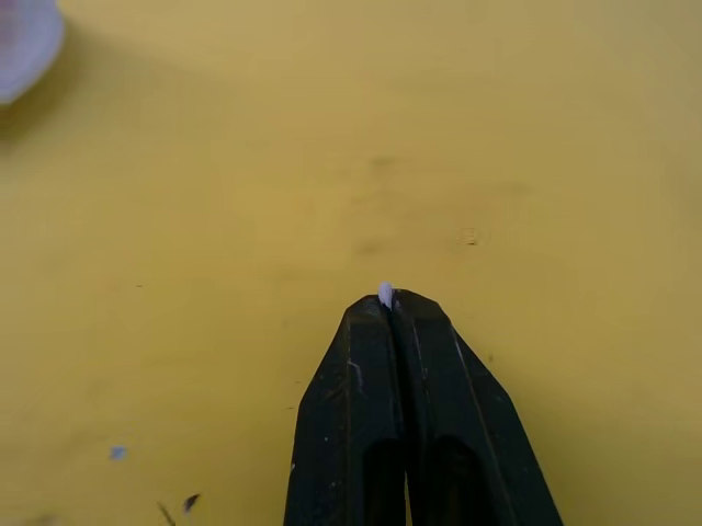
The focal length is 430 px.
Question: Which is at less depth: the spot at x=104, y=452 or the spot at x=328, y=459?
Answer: spot at x=328, y=459

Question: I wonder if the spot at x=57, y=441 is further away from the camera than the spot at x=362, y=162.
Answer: no

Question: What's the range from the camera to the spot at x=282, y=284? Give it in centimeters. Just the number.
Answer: 11.3

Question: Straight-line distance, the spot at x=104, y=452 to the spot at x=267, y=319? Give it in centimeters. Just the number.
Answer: 4.4

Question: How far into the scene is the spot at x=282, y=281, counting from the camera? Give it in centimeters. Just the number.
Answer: 11.3

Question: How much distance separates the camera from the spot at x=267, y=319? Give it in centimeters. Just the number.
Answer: 10.5

